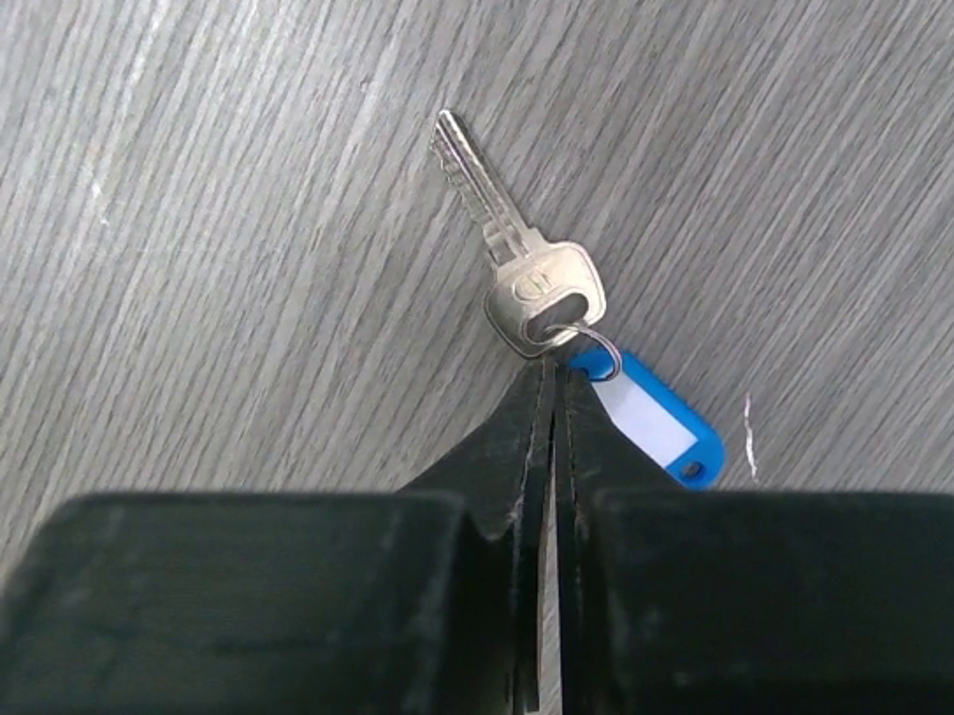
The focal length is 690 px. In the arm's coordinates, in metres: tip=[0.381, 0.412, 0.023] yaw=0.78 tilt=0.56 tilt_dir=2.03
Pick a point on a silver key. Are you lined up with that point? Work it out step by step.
Silver key: at (540, 271)
Where the gripper would land: (549, 373)
Offset right in the picture ≈ -0.002 m
Offset up in the picture ≈ 0.024 m
Picture right, in the arm's axes = (cos(yaw), sin(yaw)) = (cos(0.78), sin(0.78)) = (0.711, 0.703)
Picture up, in the arm's axes = (-sin(yaw), cos(yaw)) = (-0.703, 0.711)
Move = offset right · picture right + offset up · picture up = -0.002 · (0.711, 0.703) + 0.024 · (-0.703, 0.711) = (-0.018, 0.016) m
New position = tip + move = (0.381, 0.412) + (-0.018, 0.016) = (0.363, 0.428) m
Distance to move = √((-0.018)² + 0.016²) = 0.024 m
Lined up (within 0.02 m)? 0.024 ≥ 0.02, so no
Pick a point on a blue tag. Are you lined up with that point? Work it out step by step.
Blue tag: at (645, 410)
Where the gripper would land: (549, 373)
Offset right in the picture ≈ 0.020 m
Offset up in the picture ≈ -0.007 m
Picture right, in the arm's axes = (cos(yaw), sin(yaw)) = (cos(0.78), sin(0.78)) = (0.711, 0.703)
Picture up, in the arm's axes = (-sin(yaw), cos(yaw)) = (-0.703, 0.711)
Move = offset right · picture right + offset up · picture up = 0.020 · (0.711, 0.703) + (-0.007) · (-0.703, 0.711) = (0.019, 0.009) m
New position = tip + move = (0.381, 0.412) + (0.019, 0.009) = (0.400, 0.421) m
Distance to move = √(0.019² + 0.009²) = 0.021 m
Lined up (within 0.02 m)? 0.021 ≥ 0.02, so no
